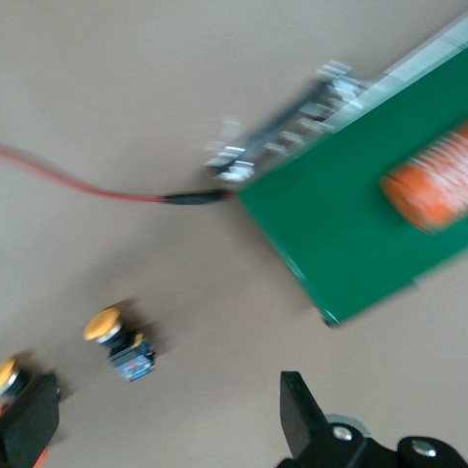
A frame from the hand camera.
Operator: Gripper pointing at the yellow cap at (106, 319) with under 2 inches of offset from its axis? Return JSON.
Robot: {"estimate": false}
Operator: distance left right from fingers to the orange cylinder at (455, 175) in inches? Round it. Return JSON. Count left as positive.
Robot: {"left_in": -8}
Operator: What is the forward (approach-axis) distance from the jaw tips to the orange cylinder at (455, 175) in inches? Round it. Return JSON.
Robot: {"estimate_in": 4}
Operator: The orange cylinder at (455, 175): how far above or below the gripper axis, as the wrist camera sees it in inches? Round it. Return JSON. Positive means down.
Robot: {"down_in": -4}
Operator: Along the approach vector, what's the offset from the TCP to the yellow cap at (106, 319) in inches? Round it. Return JSON.
Robot: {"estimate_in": 9}
